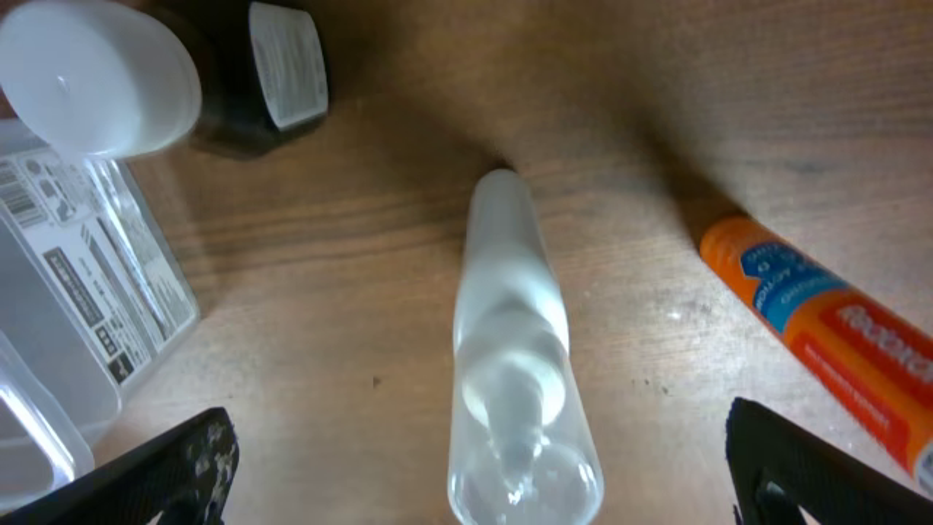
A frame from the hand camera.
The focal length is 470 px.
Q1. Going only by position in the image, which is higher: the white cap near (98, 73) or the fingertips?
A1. the white cap near (98, 73)

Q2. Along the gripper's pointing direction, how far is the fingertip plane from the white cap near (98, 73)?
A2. 2.2 centimetres

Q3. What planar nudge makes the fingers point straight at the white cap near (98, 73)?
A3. left by 6.8 centimetres, up by 6.7 centimetres

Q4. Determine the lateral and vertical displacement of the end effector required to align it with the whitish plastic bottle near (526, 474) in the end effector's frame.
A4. right by 1.2 centimetres, down by 0.0 centimetres

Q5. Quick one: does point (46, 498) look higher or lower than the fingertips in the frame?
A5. lower

